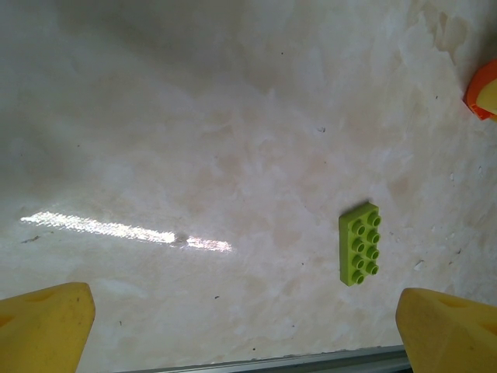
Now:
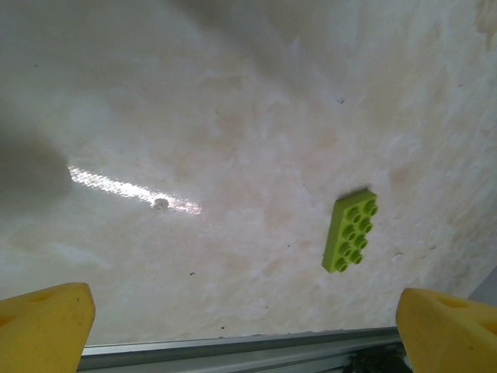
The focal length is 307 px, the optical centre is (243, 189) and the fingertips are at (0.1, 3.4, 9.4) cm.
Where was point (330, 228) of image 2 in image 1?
[340, 243]
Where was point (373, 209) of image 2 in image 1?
[376, 219]
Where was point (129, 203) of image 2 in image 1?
[155, 239]
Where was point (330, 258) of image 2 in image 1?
[346, 271]
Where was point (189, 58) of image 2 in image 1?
[187, 120]
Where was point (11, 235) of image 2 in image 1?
[68, 275]
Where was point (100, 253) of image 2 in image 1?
[136, 285]
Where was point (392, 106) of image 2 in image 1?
[373, 126]
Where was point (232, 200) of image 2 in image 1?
[241, 227]
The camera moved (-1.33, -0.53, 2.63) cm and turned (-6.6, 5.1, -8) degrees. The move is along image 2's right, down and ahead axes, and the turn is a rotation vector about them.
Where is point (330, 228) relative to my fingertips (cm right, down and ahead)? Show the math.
Match in image 1: (340, 243)
Lens distortion: small
Without the rotation = (340, 243) rotated by (6.6, -5.1, 8) degrees = (304, 217)
Disparity in x = 304 - 330 = -26 px
Pixels from centre = 304 - 243 = 61 px
Depth = (focal length * move right - pixels from centre * move ahead) / disparity = (307 * (-1.33) - 61 * 2.63) / (-26) = (-408.31 - 160.43) / (-26) = -568.74 / (-26) = 21.9 cm
Right of the camera = (x - centre x) * depth / focal length = (330 - 243) * 21.9 / 307 = 6.2 cm
Down from the camera = (y - centre y) * depth / focal length = (228 - 189) * 21.9 / 307 = 2.8 cm
Offset = (right, down, depth) - fingertips = (6.2, 2.8, 21.9) - (0.1, 3.4, 9.4) = (6.1, -0.6, 12.5) cm
Would the fingertips close on that exact spot? no
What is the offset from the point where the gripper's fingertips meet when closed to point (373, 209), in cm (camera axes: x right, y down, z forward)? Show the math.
Match in image 1: (376, 219)
Lens distortion: small
Without the rotation = (376, 219) rotated by (6.6, -5.1, 8) degrees = (341, 199)
Disparity in x = 341 - 373 = -32 px
Pixels from centre = 341 - 243 = 98 px
Depth = (focal length * move right - pixels from centre * move ahead) / disparity = (307 * (-1.33) - 98 * 2.63) / (-32) = (-408.31 - 257.74) / (-32) = -666.05 / (-32) = 20.8 cm
Right of the camera = (x - centre x) * depth / focal length = (373 - 243) * 20.8 / 307 = 8.8 cm
Down from the camera = (y - centre y) * depth / focal length = (209 - 189) * 20.8 / 307 = 1.4 cm
Offset = (right, down, depth) - fingertips = (8.8, 1.4, 20.8) - (0.1, 3.4, 9.4) = (8.7, -2.0, 11.4) cm
Would the fingertips close on that exact spot? no
